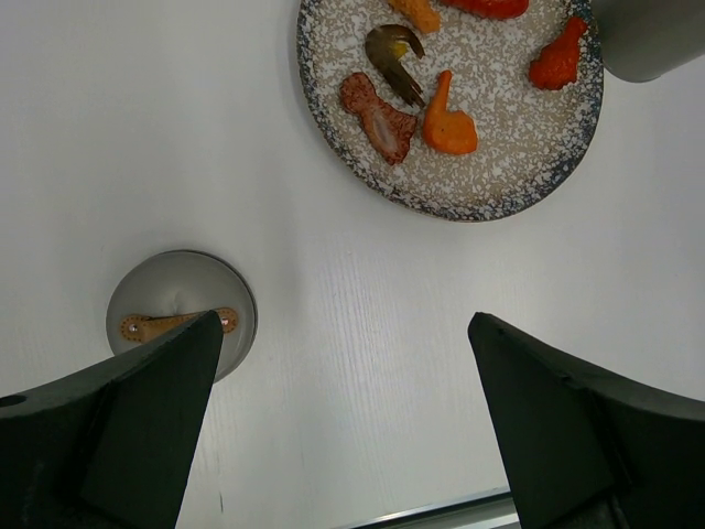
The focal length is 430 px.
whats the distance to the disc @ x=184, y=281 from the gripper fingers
20.7 cm

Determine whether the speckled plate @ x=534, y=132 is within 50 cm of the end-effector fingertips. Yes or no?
yes

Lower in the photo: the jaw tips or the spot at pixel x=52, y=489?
the spot at pixel x=52, y=489

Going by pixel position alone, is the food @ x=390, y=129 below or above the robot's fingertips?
above

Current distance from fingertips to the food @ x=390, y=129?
24.3 cm

